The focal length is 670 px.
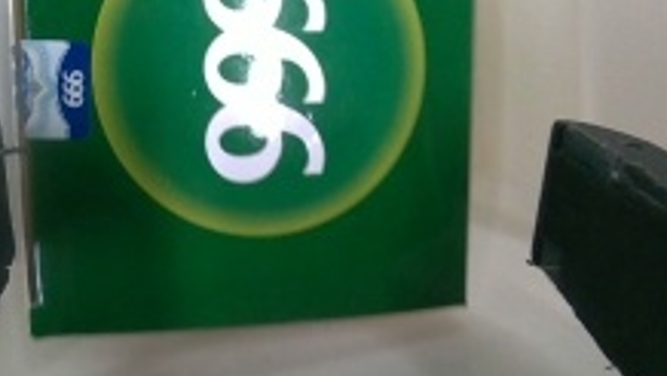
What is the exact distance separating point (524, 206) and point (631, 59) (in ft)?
0.192

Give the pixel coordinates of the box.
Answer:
[246, 59]

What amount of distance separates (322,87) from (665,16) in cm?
16.6

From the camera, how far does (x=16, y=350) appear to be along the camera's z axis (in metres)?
0.183

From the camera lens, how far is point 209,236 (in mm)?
106

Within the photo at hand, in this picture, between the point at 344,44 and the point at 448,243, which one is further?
the point at 448,243

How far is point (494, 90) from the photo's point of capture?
214 millimetres

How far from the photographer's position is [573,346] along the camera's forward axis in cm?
24.1

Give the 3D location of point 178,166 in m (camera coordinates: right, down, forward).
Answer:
(-0.024, -0.003, 0.100)

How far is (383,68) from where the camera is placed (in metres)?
0.112

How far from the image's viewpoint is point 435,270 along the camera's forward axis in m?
0.129

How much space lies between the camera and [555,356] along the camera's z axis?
9.40 inches

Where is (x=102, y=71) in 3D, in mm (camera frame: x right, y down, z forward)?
(-34, -17, 94)

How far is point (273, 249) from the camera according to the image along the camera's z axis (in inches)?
4.40

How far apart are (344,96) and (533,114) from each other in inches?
4.95

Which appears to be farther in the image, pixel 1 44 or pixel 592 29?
pixel 592 29

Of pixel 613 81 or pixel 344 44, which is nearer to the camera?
pixel 344 44
